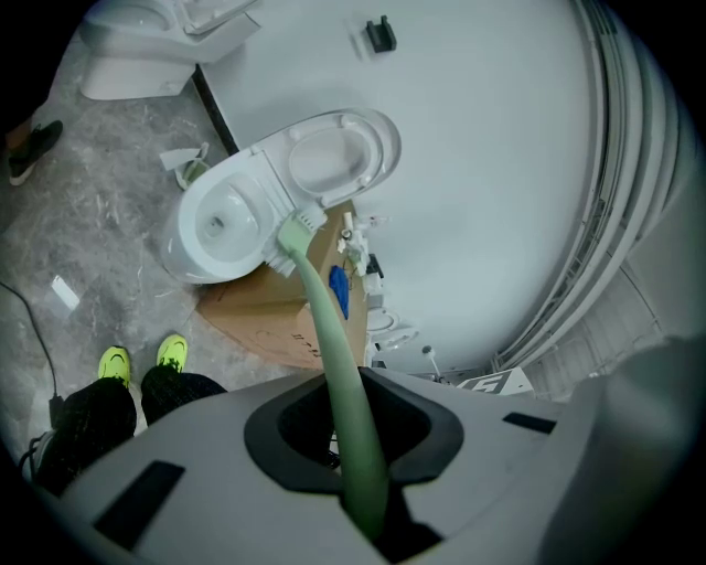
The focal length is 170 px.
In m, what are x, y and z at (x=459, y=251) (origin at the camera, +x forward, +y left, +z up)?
(1.166, -0.830, 0.256)

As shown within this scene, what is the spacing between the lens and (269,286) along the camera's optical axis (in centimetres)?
56.4

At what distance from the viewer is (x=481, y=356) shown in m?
2.633

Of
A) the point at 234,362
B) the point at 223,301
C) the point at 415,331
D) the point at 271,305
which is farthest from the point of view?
the point at 415,331

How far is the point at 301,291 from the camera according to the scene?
19.50 inches

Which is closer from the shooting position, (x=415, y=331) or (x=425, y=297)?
(x=425, y=297)

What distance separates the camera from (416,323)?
1907 millimetres

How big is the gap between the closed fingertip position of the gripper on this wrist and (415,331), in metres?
2.055

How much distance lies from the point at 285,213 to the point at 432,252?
3.460 ft

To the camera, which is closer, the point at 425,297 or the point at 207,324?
the point at 207,324

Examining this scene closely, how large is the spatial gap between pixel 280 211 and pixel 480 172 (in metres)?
1.160

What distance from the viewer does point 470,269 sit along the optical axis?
1.276 m

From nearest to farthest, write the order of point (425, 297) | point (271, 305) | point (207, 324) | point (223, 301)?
1. point (271, 305)
2. point (223, 301)
3. point (207, 324)
4. point (425, 297)

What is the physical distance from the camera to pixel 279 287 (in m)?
0.541

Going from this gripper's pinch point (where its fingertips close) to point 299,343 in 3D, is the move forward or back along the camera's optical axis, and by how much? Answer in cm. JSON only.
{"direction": "forward", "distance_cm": 51.5}

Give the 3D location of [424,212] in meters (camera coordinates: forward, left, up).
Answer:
(0.995, -0.463, 0.467)

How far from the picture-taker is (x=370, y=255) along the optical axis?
1.151 meters

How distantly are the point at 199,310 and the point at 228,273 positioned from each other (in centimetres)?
48.6

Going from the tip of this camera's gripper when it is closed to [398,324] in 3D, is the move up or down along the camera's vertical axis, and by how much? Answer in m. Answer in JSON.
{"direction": "down", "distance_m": 0.445}

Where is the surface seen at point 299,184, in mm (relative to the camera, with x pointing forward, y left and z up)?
(667, 241, 445)

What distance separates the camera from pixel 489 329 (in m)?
1.930

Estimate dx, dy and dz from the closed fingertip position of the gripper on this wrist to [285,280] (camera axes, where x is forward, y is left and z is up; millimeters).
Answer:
(442, 243, 63)

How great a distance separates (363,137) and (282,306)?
2.384 feet

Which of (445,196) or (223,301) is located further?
(445,196)

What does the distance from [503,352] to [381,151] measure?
3426 mm

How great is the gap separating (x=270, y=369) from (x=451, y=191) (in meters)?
1.750

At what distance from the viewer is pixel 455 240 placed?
1104 millimetres
